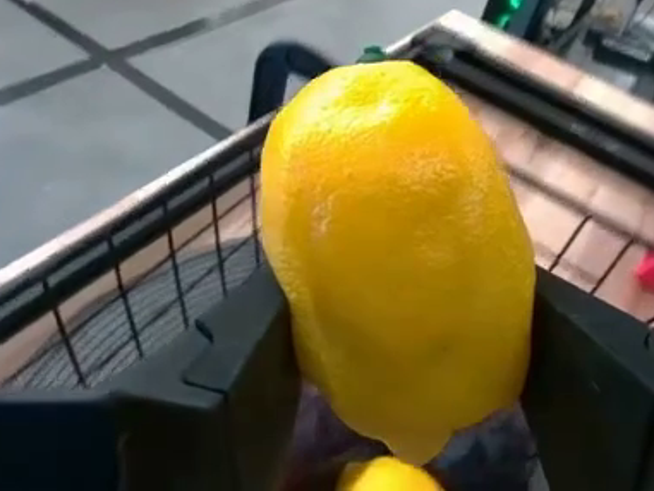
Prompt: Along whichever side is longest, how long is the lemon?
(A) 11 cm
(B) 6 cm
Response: B

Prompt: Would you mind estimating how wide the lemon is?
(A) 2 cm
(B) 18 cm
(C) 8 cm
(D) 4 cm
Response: D

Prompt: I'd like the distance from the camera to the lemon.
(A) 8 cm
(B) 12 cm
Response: A

